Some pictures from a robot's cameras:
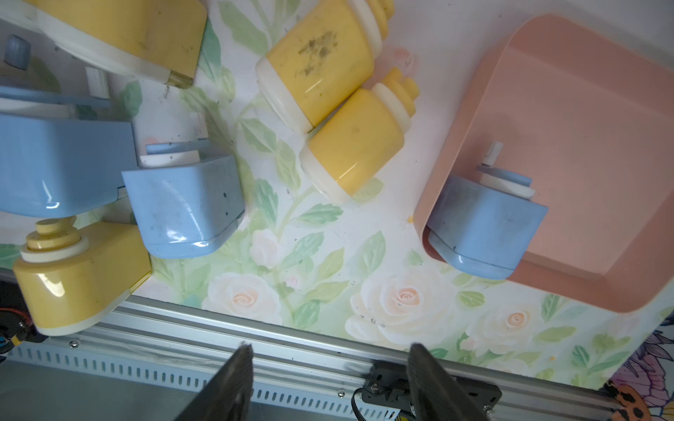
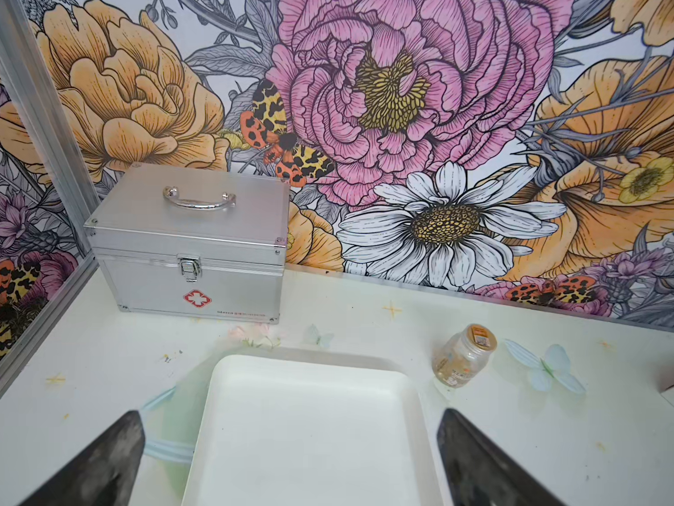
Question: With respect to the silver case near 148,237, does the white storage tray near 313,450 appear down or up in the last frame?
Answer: down

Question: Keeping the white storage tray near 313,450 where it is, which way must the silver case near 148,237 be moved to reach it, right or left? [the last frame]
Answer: right

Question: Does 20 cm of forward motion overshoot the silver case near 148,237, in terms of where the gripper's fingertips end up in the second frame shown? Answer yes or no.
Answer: no

